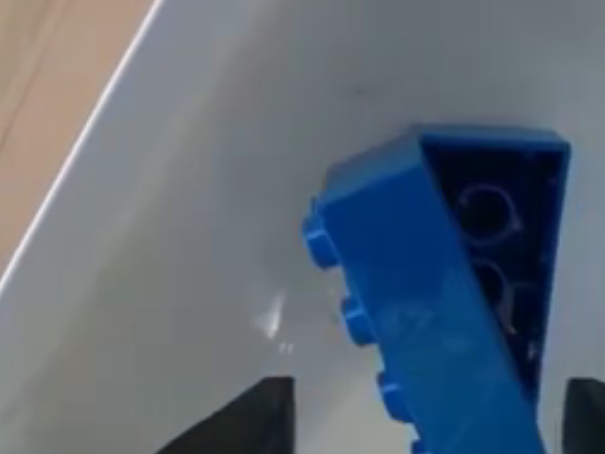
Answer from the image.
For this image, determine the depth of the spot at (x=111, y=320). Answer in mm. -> 202mm
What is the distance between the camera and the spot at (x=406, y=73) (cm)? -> 17.6cm
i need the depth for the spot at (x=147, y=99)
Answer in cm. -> 18.8cm
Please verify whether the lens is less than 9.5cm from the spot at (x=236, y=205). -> no
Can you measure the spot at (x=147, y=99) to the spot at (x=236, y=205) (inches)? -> 1.3in
